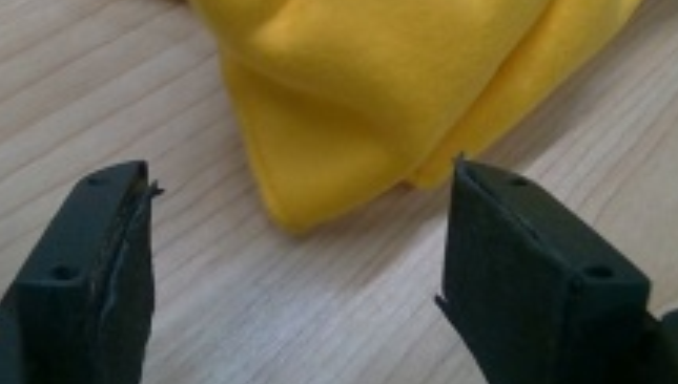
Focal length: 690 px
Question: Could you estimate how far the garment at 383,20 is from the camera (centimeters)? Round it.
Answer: I'd say 12 centimeters.

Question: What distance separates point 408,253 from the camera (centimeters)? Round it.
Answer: Its depth is about 15 centimeters.

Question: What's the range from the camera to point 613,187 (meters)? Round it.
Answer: The depth is 0.17 meters.

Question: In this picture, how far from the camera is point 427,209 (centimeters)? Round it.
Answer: Around 15 centimeters.

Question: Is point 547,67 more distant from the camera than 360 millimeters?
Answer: No.

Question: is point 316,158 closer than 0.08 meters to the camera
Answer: No.

